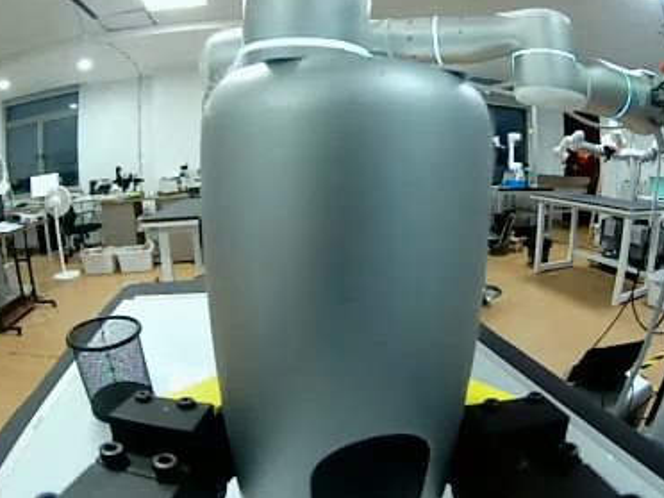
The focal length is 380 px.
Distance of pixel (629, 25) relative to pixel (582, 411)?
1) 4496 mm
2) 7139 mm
1) 4496 mm
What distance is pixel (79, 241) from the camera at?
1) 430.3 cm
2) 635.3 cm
1) 430.3 cm
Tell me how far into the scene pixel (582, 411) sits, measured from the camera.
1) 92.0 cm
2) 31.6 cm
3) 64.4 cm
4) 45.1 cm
2) 31.6 cm
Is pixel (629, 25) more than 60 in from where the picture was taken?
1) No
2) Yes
2) Yes
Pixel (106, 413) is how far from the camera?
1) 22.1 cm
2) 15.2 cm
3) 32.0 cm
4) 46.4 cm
3) 32.0 cm
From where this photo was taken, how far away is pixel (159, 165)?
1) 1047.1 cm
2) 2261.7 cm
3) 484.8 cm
3) 484.8 cm
